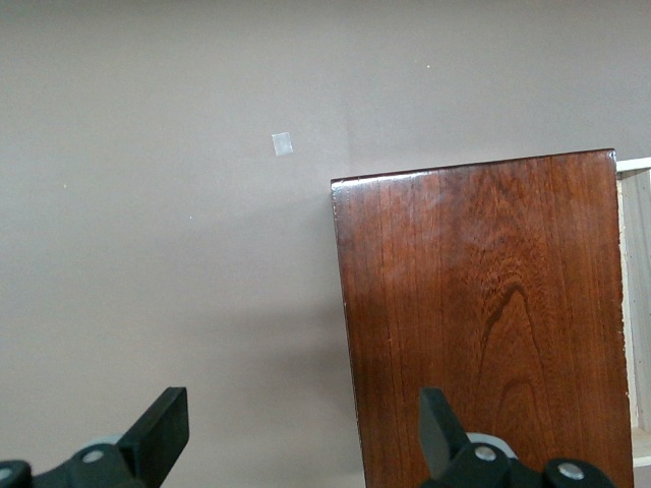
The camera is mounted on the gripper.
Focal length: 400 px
1. Tell me the distance between the camera and the surface at [267, 430]. A rough figure will do.
23 inches
2. How far away from the viewer does the surface at [321, 122] sit? A rough figure will do.
22 inches
3. Could you estimate how far the surface at [408, 342] is from the camera? A rough figure will do.
14 inches
4. Estimate depth: the surface at [247, 299]. A rough figure will do.
22 inches
5. Out of the surface at [460, 459] and the surface at [305, 170], which is closer in?
The surface at [460, 459]
